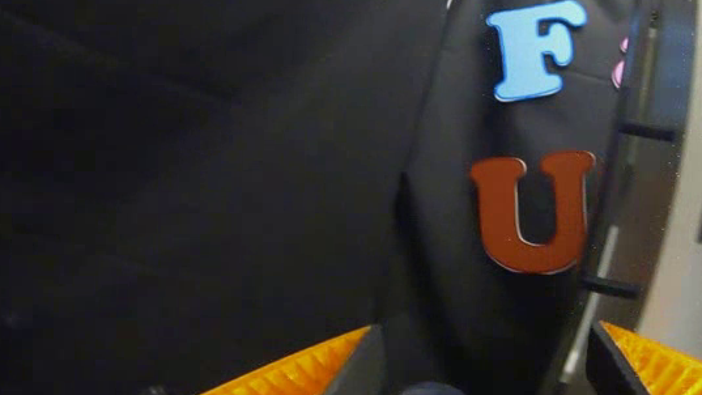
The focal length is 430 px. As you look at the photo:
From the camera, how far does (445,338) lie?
1.098m

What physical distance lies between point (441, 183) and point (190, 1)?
807 mm

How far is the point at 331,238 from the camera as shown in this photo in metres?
0.974

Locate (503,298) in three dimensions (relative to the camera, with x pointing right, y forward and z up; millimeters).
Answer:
(377, 1024, -308)

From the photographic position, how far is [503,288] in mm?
1025

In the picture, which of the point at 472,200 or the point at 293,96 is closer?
the point at 293,96

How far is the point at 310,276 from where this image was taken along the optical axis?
0.941m

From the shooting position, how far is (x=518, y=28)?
3.539 feet

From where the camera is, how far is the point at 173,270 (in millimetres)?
666

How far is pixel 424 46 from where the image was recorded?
109.9 centimetres

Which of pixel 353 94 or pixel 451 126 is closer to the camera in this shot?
pixel 353 94

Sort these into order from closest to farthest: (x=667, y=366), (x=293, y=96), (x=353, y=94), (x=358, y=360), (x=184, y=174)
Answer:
(x=667, y=366) < (x=358, y=360) < (x=184, y=174) < (x=293, y=96) < (x=353, y=94)

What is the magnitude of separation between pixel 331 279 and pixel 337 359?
885mm

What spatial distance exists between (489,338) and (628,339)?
1026 millimetres

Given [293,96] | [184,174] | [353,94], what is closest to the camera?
[184,174]

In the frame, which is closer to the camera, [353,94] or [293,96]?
[293,96]

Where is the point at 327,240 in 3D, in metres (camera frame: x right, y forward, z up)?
(-0.057, 0.962, -0.108)

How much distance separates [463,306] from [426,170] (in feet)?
1.401

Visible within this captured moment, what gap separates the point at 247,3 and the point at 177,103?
21.7 centimetres

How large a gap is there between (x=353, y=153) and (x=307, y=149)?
15.2cm

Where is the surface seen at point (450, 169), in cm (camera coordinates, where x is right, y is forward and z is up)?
(26.3, 110.3, 8.4)

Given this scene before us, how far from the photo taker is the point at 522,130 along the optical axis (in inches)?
41.27

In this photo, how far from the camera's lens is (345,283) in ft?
3.435
